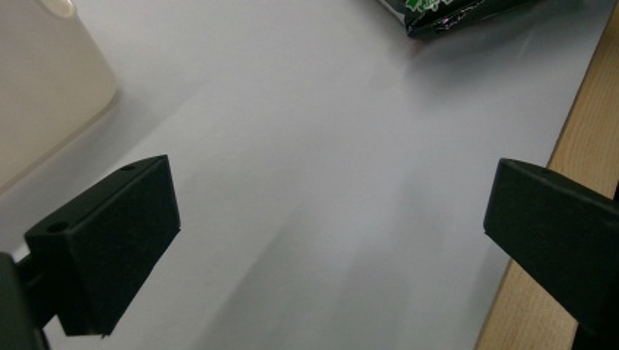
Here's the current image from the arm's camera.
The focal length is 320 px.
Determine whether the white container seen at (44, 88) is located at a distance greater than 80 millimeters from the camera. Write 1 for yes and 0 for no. 1
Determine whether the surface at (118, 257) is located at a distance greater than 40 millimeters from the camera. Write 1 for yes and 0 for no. 1
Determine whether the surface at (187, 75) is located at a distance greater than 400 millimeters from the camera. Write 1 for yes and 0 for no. 0
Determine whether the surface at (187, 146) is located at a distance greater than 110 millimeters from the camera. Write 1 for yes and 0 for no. 1
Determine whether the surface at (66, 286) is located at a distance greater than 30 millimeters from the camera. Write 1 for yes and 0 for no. 1
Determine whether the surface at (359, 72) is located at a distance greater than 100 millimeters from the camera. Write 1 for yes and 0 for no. 1
